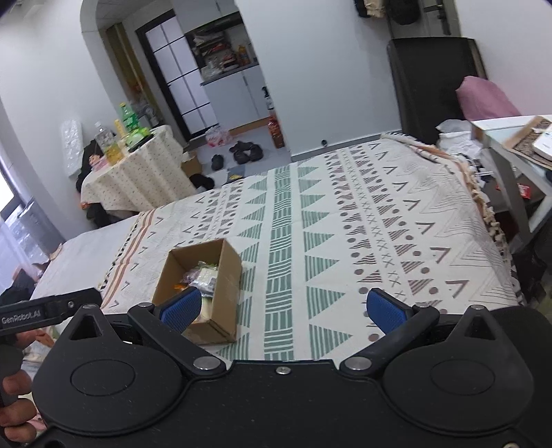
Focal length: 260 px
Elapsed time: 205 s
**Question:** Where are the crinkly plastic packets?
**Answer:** They are inside the open cardboard box.

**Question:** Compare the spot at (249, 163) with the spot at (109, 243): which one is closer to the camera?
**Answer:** spot at (109, 243)

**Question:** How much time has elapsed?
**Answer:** 205 s

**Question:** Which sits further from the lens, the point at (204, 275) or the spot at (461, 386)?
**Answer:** point at (204, 275)

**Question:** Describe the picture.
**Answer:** A black gripper with blue pads faces a patterned cloth with an open cardboard box on it, in a white-walled room with furniture and a kitchen area behind.

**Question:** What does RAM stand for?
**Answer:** Random access memory

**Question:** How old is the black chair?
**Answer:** Can't tell from the photo.

